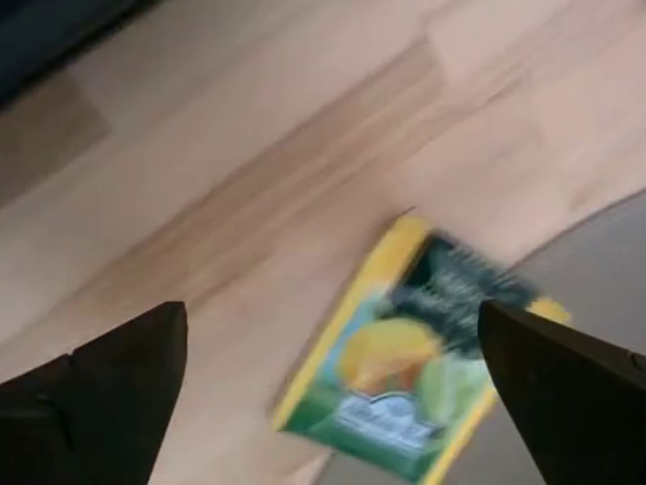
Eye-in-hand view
| jaw alignment to the yellow-green tea packet located at 416,353 | Right 1 inch / down 1 inch |
